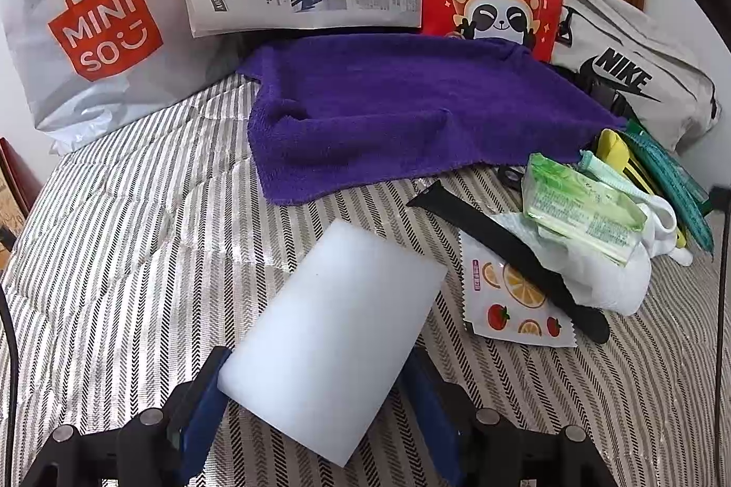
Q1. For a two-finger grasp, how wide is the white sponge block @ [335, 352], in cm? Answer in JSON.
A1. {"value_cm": 4.5}

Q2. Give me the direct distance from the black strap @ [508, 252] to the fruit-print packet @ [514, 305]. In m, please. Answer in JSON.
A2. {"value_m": 0.029}

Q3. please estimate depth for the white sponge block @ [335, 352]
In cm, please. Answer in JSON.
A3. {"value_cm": 9.0}

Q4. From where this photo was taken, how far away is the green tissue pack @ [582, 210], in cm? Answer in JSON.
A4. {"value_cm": 11.9}

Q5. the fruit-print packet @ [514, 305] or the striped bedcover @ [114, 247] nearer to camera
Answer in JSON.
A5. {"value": "fruit-print packet"}

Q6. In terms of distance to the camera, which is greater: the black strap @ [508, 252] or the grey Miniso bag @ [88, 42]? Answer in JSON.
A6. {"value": "grey Miniso bag"}

